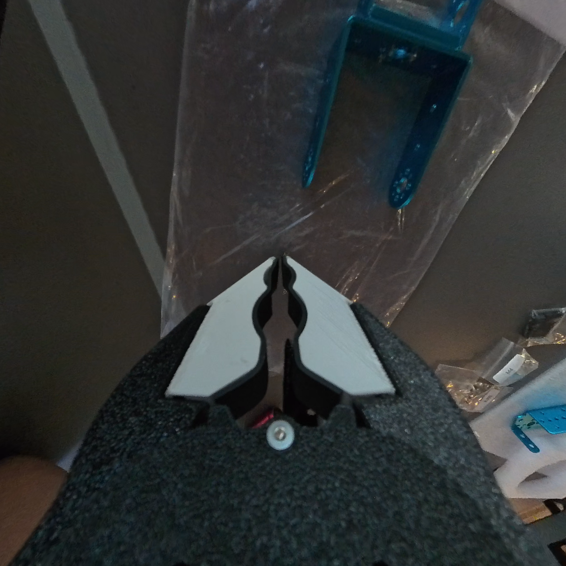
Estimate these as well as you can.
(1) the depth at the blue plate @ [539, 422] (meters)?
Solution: The camera is 0.238 m from the blue plate @ [539, 422].
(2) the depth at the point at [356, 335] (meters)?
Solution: The camera is 0.081 m from the point at [356, 335].
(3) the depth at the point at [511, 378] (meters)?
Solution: The camera is 0.227 m from the point at [511, 378].
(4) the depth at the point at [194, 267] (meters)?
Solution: The camera is 0.160 m from the point at [194, 267].
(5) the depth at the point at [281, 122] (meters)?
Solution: The camera is 0.125 m from the point at [281, 122].
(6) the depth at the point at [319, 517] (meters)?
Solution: The camera is 0.041 m from the point at [319, 517].
